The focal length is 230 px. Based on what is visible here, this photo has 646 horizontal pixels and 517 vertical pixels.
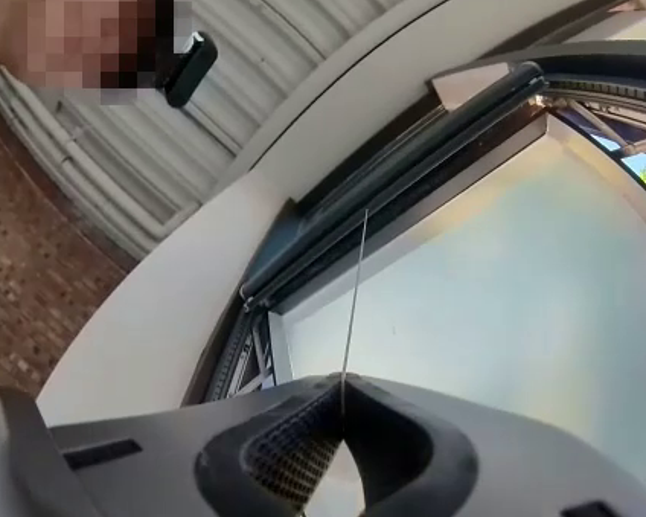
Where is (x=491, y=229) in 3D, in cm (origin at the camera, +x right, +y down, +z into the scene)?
(29.1, -5.2, 33.7)

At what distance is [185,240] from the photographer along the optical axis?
629 millimetres

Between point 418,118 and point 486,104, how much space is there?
0.686 m

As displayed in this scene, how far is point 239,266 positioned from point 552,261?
2.604ft

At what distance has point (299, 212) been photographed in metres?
1.197

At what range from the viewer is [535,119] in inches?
10.90

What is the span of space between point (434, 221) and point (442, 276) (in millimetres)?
114

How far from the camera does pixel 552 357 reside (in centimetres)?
21.5

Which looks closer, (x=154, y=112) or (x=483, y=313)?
(x=483, y=313)

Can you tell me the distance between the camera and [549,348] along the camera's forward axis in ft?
0.729

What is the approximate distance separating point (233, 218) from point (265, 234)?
0.151m

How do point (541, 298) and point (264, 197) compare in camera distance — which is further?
point (264, 197)

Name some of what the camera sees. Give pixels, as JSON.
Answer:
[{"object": "dark roller box", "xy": [393, 157]}, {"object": "cord", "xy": [348, 348]}]

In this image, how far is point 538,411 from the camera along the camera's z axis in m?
0.201

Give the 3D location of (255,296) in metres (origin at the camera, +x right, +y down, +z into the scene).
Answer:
(-0.175, 0.097, 0.581)

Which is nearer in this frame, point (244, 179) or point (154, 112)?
point (244, 179)

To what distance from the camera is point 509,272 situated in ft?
0.973

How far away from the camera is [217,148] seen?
4.499 ft
